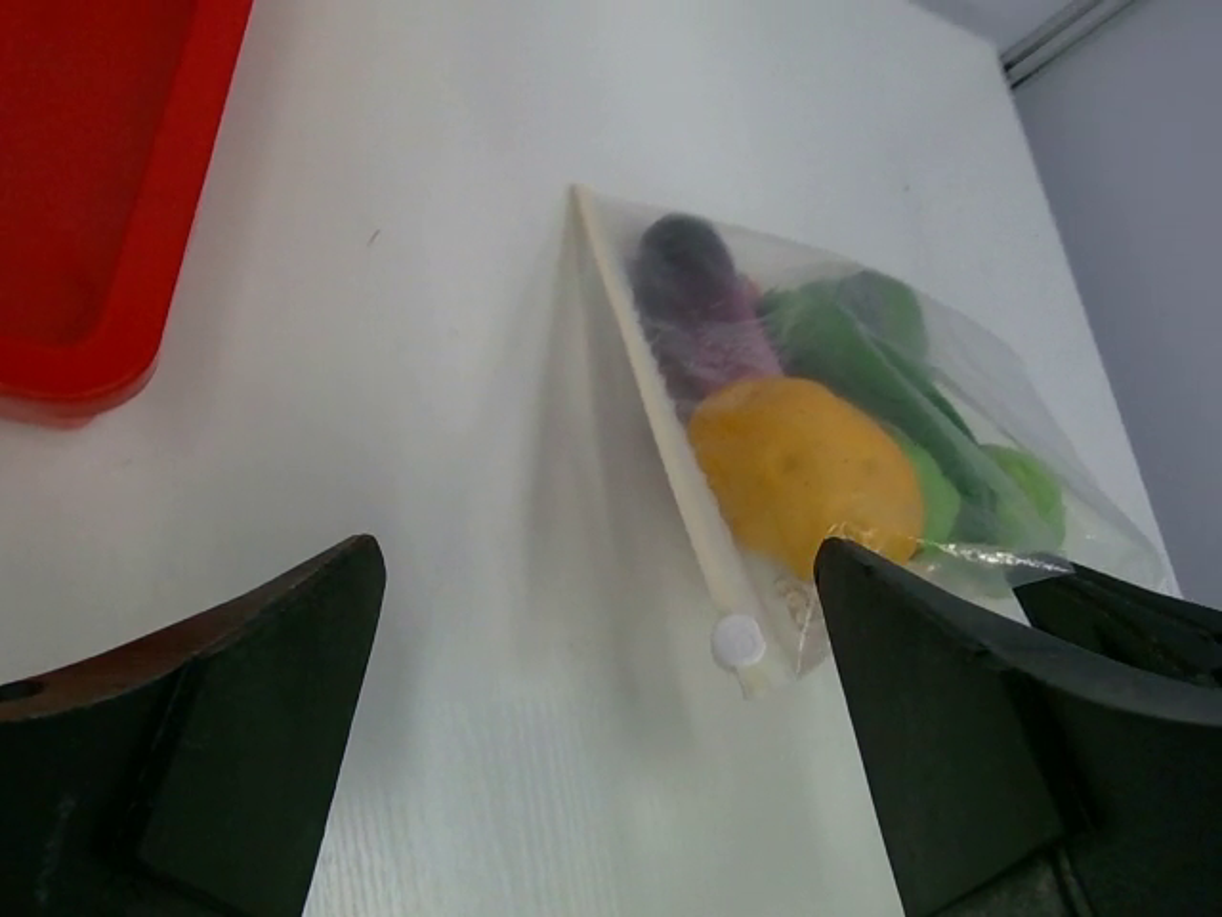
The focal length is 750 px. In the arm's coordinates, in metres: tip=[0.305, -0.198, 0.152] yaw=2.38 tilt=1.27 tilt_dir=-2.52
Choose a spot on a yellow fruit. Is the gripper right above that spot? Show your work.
Yellow fruit: at (799, 467)
Spot straight below the gripper: (395, 637)
Gap right in the picture ≈ 0.107 m
Gap up in the picture ≈ 0.057 m
Picture right, in the arm's axes = (cos(yaw), sin(yaw)) = (cos(2.38), sin(2.38)) = (-0.724, 0.690)
Picture up, in the arm's axes = (-sin(yaw), cos(yaw)) = (-0.690, -0.724)
Move = gap right · picture right + gap up · picture up = 0.107 · (-0.724, 0.690) + 0.057 · (-0.690, -0.724) = (-0.117, 0.033) m
Target = tip + move = (0.305, -0.198) + (-0.117, 0.033) = (0.188, -0.165) m
Length of the move = √((-0.117)² + 0.033²) = 0.122 m
Lined up (within 0.02 m)? 0.122 ≥ 0.02, so no
